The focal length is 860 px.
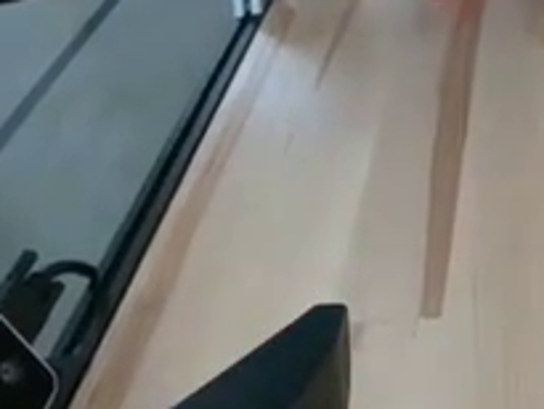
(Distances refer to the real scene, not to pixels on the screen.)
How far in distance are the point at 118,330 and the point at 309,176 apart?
108 mm

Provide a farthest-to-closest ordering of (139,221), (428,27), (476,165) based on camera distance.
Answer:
(428,27)
(139,221)
(476,165)

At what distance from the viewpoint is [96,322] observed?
373mm

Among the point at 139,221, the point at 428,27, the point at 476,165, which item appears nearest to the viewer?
the point at 476,165

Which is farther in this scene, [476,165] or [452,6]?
[452,6]

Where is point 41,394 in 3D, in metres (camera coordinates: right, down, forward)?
(-0.081, 0.068, 0.327)

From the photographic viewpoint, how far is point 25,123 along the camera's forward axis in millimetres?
2525

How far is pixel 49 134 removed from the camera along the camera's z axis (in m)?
2.409

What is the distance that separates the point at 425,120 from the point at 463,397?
16.3 cm

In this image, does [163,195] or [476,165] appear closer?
[476,165]

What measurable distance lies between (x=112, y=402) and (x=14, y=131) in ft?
7.449

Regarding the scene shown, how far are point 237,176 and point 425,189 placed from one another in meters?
0.101

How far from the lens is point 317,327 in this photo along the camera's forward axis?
98 mm

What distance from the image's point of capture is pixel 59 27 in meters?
2.992

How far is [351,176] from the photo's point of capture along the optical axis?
389mm

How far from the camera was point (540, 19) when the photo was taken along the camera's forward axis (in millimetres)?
432

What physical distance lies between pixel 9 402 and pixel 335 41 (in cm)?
27.2

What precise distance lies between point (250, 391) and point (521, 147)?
0.304 m

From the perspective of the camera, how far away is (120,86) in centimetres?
249.1

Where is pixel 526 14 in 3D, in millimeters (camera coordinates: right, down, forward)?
(136, -101, 442)

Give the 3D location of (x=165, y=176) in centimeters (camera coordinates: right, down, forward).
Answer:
(-5.0, -1.4, 44.3)

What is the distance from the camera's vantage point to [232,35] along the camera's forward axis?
1.786 feet
